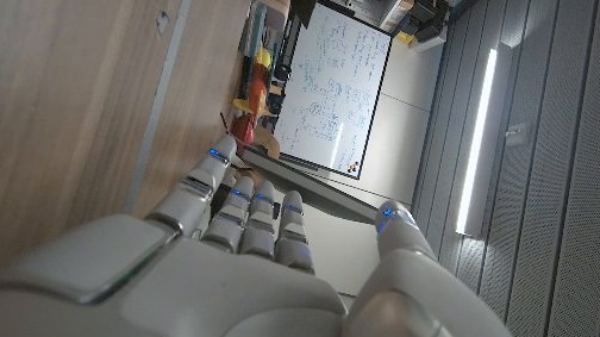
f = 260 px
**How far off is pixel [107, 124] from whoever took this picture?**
Around 18.3 cm.

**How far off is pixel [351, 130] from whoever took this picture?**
Around 213.8 cm.

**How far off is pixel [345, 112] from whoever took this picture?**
Around 214.0 cm.

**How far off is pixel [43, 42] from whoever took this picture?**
Around 12.5 cm.

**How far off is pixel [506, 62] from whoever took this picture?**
Around 175.7 cm.

